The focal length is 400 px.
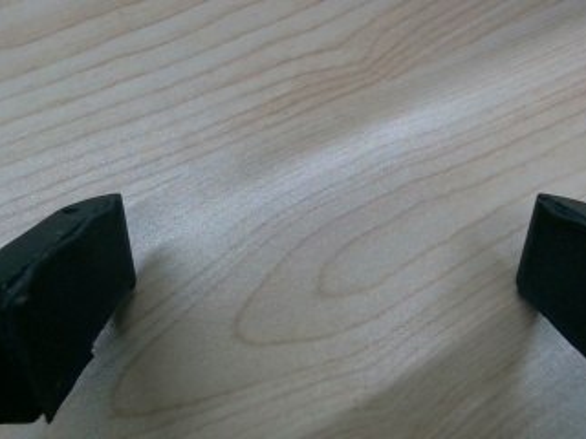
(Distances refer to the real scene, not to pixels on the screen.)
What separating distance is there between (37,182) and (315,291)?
8.2 centimetres

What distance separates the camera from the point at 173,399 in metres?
0.090

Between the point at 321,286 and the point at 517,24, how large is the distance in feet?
0.385

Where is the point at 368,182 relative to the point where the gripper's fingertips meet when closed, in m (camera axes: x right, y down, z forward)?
(0.010, -0.013, 0.001)

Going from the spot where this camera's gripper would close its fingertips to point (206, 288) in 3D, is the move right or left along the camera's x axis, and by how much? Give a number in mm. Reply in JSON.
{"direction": "left", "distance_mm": 33}

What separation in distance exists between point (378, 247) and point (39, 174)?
9.6 cm

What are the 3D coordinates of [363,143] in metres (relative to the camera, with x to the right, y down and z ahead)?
(0.021, -0.022, 0.117)

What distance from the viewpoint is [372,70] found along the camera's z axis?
5.04 inches

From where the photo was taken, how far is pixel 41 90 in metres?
0.122

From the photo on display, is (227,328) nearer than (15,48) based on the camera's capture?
Yes

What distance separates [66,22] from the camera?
13.3 cm

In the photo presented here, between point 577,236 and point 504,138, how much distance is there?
56 mm

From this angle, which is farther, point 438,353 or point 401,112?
point 401,112

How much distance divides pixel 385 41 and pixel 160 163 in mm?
84

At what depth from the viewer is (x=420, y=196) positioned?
0.111 meters

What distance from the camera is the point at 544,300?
3.25 inches

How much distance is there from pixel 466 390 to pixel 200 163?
90 millimetres

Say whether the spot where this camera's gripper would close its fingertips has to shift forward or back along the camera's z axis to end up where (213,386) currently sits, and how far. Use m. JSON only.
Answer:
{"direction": "back", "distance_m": 0.020}

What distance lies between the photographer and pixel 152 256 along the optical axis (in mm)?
103

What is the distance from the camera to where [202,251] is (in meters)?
0.104

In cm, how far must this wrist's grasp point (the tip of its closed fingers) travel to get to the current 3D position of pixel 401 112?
4.3

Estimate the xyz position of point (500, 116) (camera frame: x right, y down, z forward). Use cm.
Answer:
(6.4, -3.2, 12.2)

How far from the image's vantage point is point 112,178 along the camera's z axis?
0.111 metres

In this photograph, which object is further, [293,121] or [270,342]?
[293,121]

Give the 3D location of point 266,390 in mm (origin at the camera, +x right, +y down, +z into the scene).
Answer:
(-6, 39, 91)
